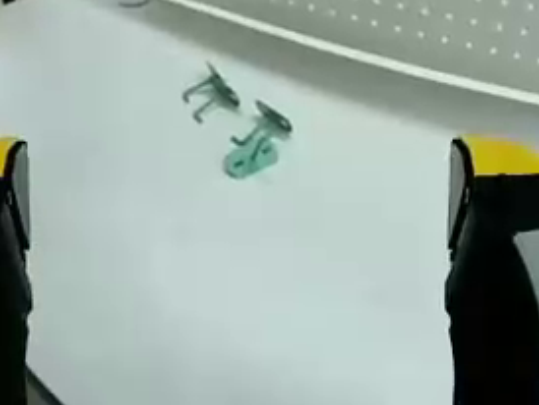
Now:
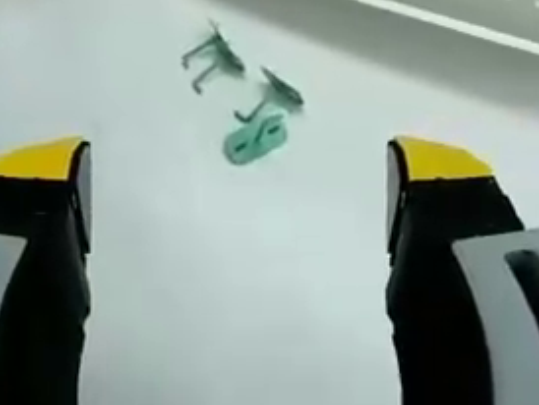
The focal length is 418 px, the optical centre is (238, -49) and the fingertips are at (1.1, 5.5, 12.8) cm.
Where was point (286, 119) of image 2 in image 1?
[277, 143]
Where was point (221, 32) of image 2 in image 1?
[218, 72]
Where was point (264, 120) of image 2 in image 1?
[258, 143]
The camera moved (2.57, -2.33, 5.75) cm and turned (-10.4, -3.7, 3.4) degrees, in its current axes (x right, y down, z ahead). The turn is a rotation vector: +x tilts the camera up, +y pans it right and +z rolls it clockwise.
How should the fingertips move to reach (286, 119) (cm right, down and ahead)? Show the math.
Same point in image 1: (277, 143)
Lens distortion: too large to triangulate
Depth ~ 28.4 cm
Right of the camera ~ 3.5 cm
Down from the camera ~ 12.2 cm
Offset = (right, down, depth) - fingertips = (3.5, 12.2, 28.4) - (1.1, 5.5, 12.8) = (2.4, 6.7, 15.6) cm
Would the fingertips close on that exact spot? no
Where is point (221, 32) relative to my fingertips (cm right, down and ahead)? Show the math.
Same point in image 1: (218, 72)
Lens distortion: too large to triangulate
Depth ~ 35.4 cm
Right of the camera ~ -1.5 cm
Down from the camera ~ 7.0 cm
Offset = (right, down, depth) - fingertips = (-1.5, 7.0, 35.4) - (1.1, 5.5, 12.8) = (-2.6, 1.5, 22.6) cm
Would the fingertips close on that exact spot? no
